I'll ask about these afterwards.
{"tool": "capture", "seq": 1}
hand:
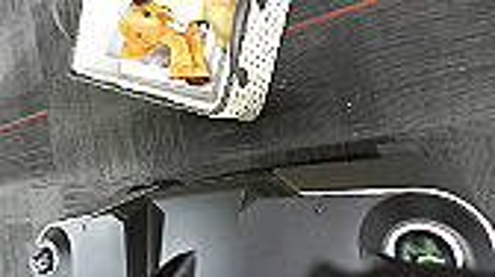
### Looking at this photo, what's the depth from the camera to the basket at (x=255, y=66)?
47.5 cm

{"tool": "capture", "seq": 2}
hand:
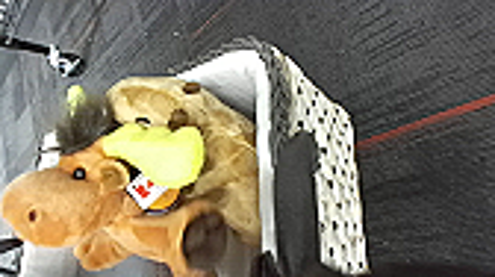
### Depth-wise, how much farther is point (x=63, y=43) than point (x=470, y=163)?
66.2 cm

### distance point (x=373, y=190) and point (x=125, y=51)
68.5 cm

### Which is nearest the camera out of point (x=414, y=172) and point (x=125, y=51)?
point (x=414, y=172)

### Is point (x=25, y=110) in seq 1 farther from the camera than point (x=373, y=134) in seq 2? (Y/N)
Y

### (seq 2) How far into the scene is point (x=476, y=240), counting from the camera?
28.2 cm

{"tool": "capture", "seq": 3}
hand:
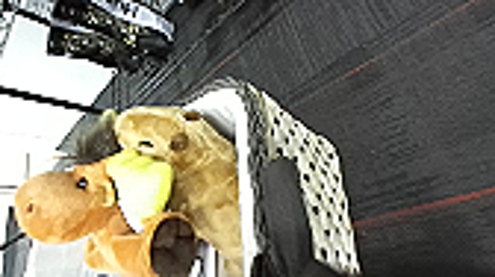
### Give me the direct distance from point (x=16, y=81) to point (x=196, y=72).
96.1 cm

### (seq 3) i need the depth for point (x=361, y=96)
60.2 cm

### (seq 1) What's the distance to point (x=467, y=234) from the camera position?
21.0 cm

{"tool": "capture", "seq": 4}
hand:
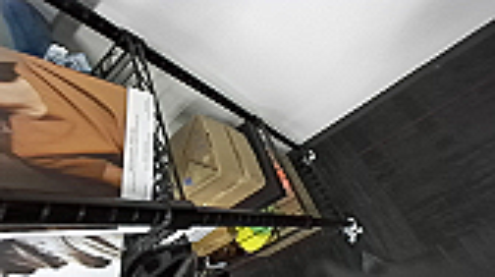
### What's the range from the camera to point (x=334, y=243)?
109.4 cm

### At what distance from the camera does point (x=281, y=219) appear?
52.2 cm

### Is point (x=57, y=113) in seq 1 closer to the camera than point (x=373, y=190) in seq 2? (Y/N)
N

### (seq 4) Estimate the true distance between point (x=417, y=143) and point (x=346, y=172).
29.9 cm

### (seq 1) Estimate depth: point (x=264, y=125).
56.6 cm

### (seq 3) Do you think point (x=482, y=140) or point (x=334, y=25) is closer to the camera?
point (x=482, y=140)

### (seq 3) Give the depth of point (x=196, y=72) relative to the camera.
103.8 cm

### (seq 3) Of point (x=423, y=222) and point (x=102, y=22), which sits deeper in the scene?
point (x=102, y=22)

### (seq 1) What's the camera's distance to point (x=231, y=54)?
38.2 cm

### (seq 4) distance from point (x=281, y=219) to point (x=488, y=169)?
87.6 cm

